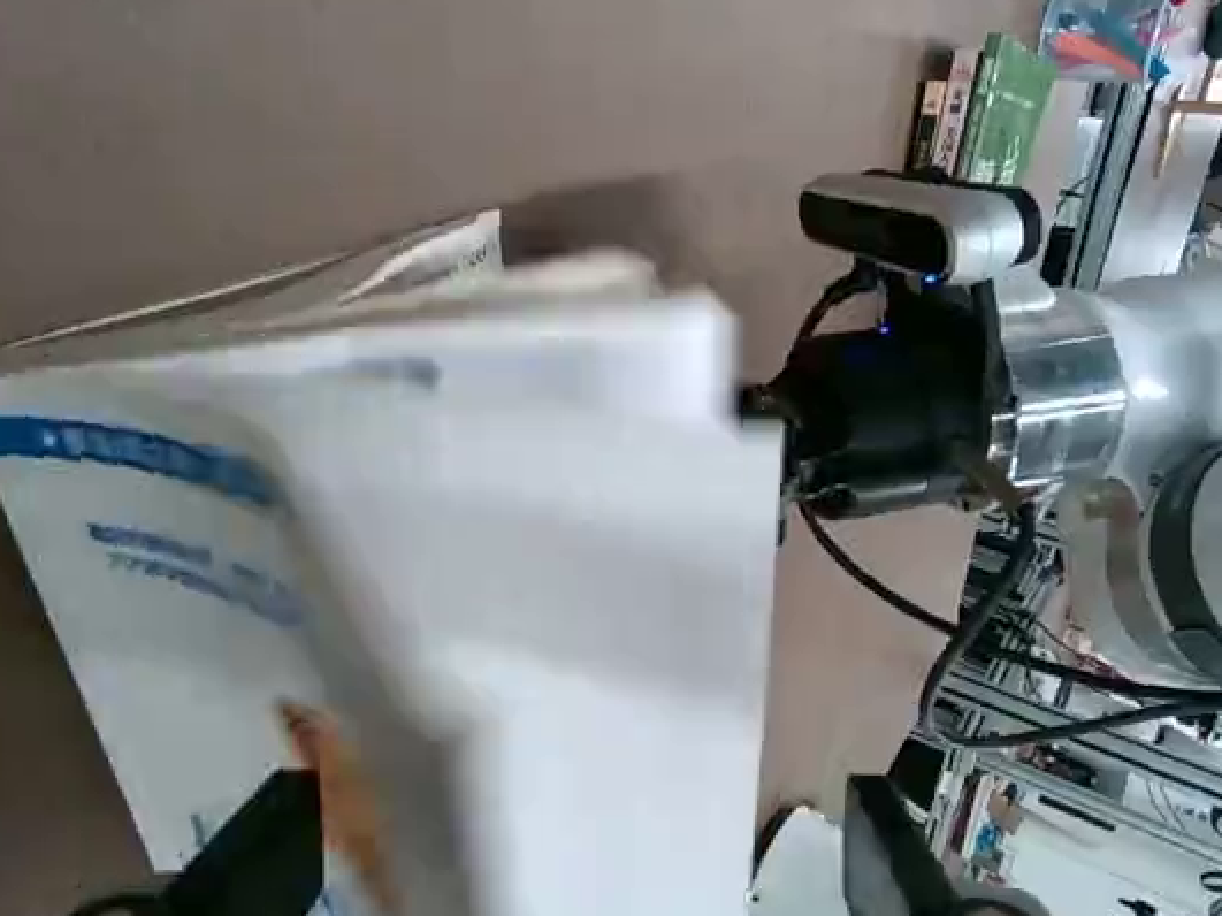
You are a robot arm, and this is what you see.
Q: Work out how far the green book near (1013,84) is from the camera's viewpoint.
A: ~0.626 m.
